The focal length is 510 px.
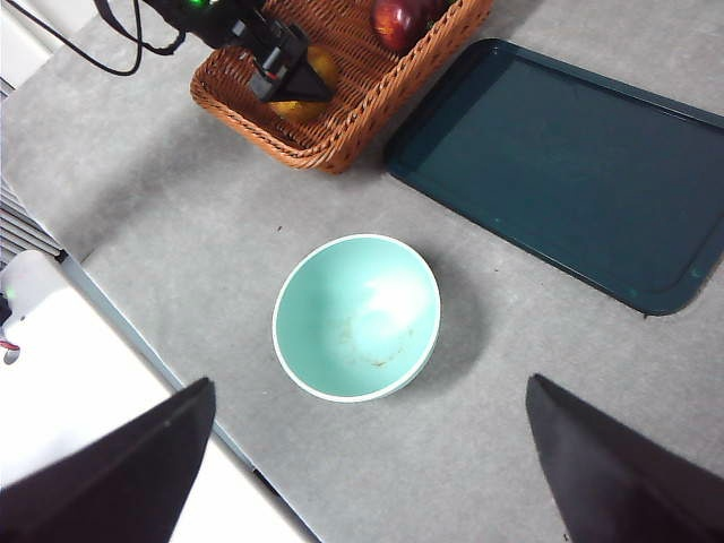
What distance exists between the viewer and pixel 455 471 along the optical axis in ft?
1.109

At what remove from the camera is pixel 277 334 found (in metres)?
0.366

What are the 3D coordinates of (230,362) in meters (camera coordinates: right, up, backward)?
(-0.116, -0.076, -0.421)

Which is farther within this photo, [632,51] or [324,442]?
[632,51]

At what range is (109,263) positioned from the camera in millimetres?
504

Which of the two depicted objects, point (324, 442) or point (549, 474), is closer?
point (549, 474)

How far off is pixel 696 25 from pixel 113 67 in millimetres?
632

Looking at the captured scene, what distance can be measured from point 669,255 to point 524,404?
5.64 inches

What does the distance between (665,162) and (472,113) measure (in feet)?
0.518

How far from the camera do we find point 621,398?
327mm

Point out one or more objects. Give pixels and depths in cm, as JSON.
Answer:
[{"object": "basket", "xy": [341, 102], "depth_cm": 48.9}, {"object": "bowl", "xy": [356, 318], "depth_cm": 40.5}]

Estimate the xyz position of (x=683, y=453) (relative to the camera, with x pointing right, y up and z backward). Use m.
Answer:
(0.187, -0.110, -0.306)

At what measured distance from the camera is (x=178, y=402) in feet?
0.349

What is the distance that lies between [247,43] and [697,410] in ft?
1.325

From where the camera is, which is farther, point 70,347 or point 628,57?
point 70,347

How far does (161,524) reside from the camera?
98 millimetres

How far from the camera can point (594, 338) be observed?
13.65 inches

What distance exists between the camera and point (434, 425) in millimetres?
354
